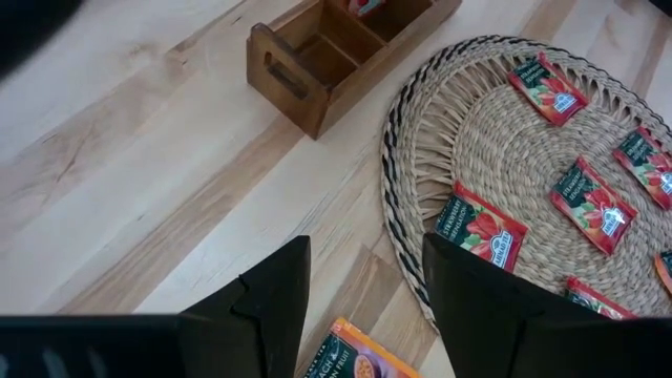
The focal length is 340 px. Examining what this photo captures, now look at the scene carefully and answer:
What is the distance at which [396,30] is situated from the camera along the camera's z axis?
1.102 ft

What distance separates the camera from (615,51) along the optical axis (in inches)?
16.75

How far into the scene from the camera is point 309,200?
10.28 inches

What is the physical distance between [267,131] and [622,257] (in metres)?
0.336

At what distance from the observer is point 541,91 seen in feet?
1.144

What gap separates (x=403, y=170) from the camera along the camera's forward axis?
0.284 m

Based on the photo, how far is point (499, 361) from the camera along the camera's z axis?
0.065m

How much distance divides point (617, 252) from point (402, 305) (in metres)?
0.219

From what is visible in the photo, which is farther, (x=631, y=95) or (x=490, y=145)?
(x=631, y=95)

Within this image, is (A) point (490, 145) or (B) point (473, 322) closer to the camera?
(B) point (473, 322)

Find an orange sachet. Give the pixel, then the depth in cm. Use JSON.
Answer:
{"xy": [352, 361], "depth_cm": 22.6}

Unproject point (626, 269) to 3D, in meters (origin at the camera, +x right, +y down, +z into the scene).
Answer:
(0.261, 0.070, 0.304)

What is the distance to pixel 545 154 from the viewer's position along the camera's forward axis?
0.328 metres

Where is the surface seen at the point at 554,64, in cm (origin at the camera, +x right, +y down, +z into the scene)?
(24.4, -14.4, 37.9)

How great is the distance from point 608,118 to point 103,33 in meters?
0.493

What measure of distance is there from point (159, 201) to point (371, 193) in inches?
6.14

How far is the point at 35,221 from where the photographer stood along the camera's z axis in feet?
0.698

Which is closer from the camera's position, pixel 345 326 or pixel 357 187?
pixel 345 326
